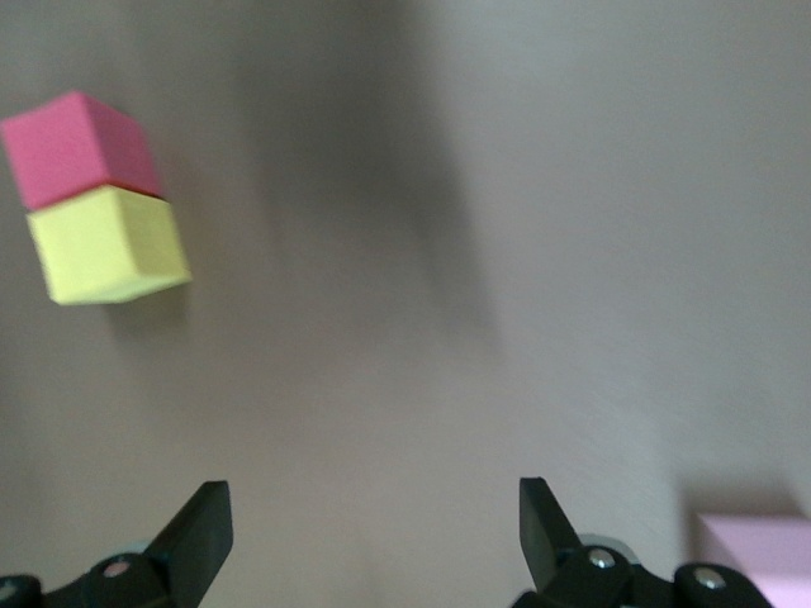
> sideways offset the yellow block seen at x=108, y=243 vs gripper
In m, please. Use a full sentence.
Measured sideways from the fingers, the position of the yellow block seen at x=108, y=243 is 0.177 meters to the left.
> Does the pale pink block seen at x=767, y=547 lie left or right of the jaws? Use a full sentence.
Horizontally, the pale pink block seen at x=767, y=547 is offset from the gripper to the right.
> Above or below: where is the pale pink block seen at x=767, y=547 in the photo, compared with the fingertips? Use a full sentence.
In the photo, the pale pink block seen at x=767, y=547 is below the fingertips.
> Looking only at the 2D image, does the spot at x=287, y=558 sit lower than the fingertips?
Yes.
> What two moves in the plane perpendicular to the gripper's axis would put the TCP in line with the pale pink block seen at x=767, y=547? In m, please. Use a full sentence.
The gripper should go 0.217 meters to the right and 0.092 meters down.
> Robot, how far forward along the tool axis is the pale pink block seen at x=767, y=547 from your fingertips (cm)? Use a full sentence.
Only counting the approach direction, the pale pink block seen at x=767, y=547 is forward of the fingertip plane by 10.3 centimeters.
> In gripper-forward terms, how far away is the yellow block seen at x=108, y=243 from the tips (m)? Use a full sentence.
Measured along the approach axis, the fingertips are short of the yellow block seen at x=108, y=243 by 0.154 meters.
